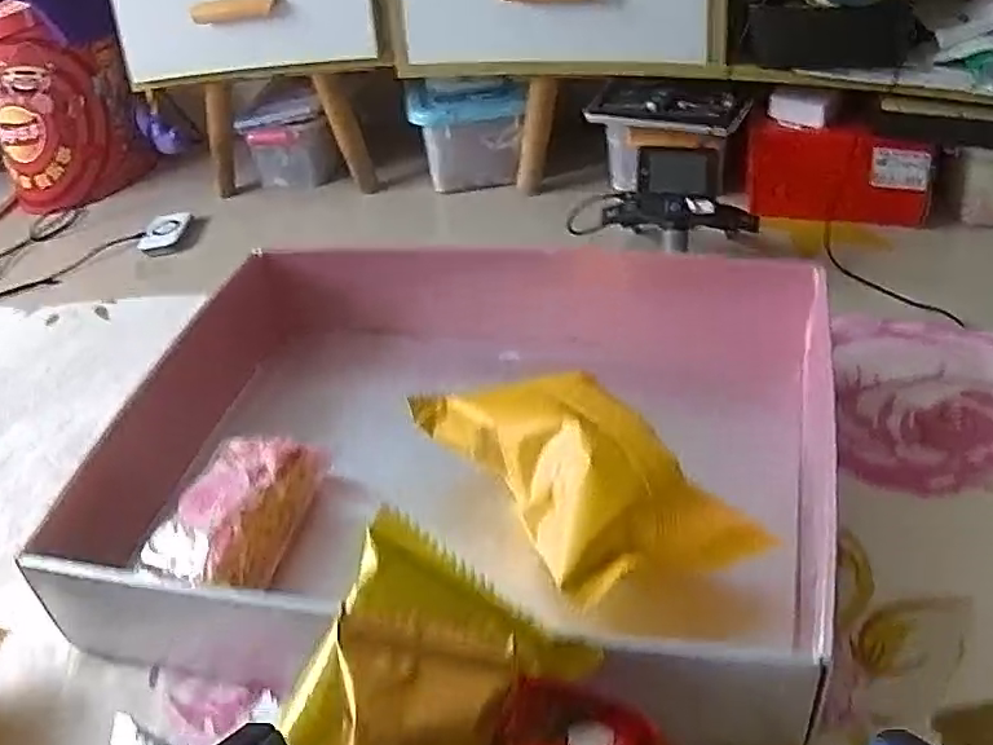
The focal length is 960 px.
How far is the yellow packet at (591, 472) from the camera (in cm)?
29.4
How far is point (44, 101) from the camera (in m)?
1.177
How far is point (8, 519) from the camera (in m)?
0.355
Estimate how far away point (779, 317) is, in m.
0.386
